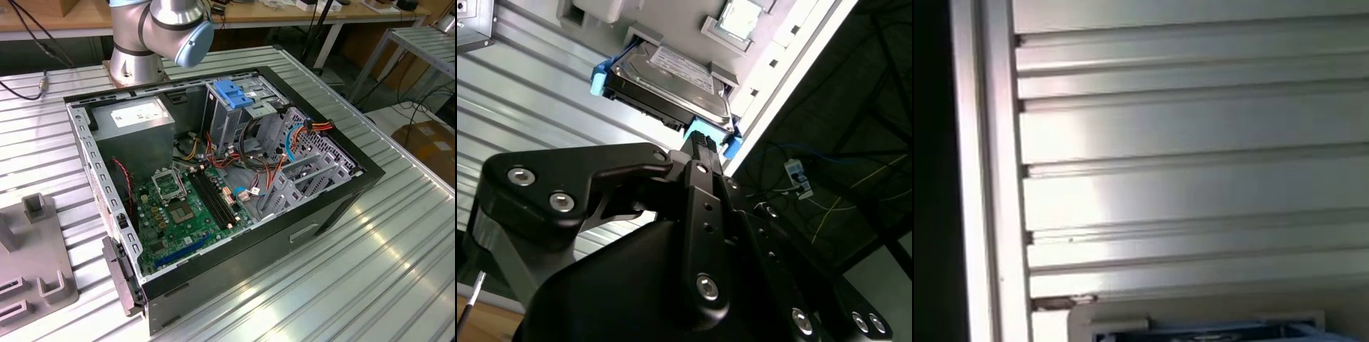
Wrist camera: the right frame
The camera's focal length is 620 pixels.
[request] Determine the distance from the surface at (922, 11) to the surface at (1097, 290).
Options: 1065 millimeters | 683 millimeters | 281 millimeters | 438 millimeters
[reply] 1065 millimeters
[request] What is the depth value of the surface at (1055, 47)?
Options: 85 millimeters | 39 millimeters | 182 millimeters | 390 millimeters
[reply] 390 millimeters
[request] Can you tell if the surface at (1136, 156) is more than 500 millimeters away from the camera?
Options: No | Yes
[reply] No
